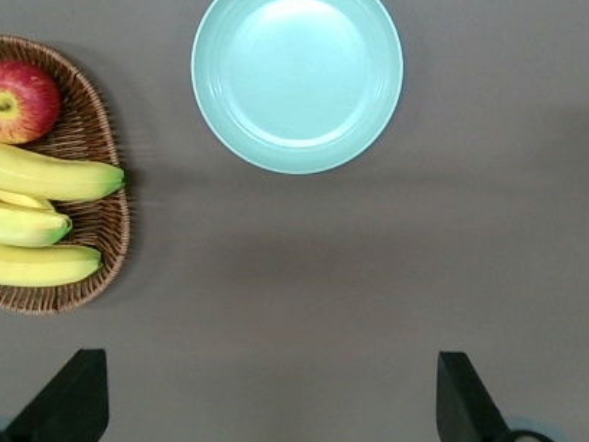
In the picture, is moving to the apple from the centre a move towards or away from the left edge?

towards

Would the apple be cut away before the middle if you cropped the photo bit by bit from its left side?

yes

